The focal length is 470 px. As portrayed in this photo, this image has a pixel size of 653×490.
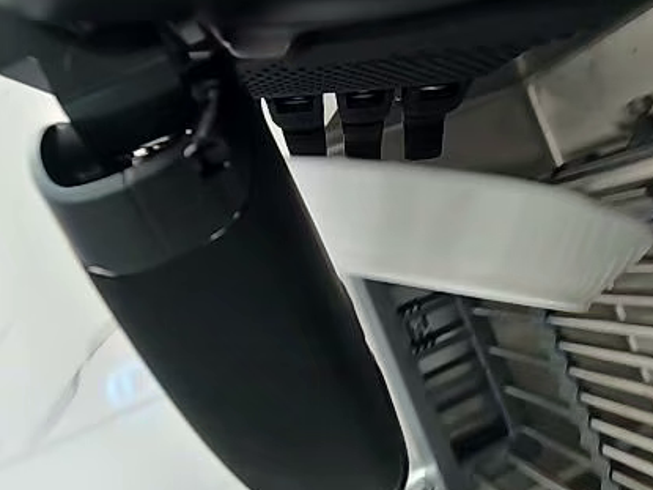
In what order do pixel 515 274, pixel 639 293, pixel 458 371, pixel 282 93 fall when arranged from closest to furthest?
pixel 282 93
pixel 515 274
pixel 639 293
pixel 458 371

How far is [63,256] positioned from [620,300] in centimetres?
45.0

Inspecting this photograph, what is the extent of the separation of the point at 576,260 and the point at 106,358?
43.7cm

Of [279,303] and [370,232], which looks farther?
[370,232]

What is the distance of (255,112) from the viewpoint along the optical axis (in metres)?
0.067

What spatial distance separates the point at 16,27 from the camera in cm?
5.1

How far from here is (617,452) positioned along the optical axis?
0.262 m

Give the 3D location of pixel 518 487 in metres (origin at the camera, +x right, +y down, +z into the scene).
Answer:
(0.126, 0.160, 0.334)

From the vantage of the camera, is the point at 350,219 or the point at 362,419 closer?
the point at 362,419

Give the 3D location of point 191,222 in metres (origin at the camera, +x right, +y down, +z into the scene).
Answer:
(-0.018, -0.003, 0.061)

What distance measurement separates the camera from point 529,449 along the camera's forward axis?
334 mm

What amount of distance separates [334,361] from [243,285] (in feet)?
0.065

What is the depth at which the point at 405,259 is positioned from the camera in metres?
0.144

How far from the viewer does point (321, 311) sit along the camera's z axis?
0.073 meters

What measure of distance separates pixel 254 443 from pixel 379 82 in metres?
0.064

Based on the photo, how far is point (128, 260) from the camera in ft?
0.201

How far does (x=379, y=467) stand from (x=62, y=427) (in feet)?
1.529

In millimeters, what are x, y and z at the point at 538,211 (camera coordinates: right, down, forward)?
(59, -9, 135)

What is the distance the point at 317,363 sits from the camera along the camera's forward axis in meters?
0.073

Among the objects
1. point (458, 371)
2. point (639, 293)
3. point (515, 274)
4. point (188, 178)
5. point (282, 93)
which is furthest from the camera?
point (458, 371)

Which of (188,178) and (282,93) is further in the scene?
(282,93)

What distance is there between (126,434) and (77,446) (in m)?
0.045

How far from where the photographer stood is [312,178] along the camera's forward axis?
0.477ft
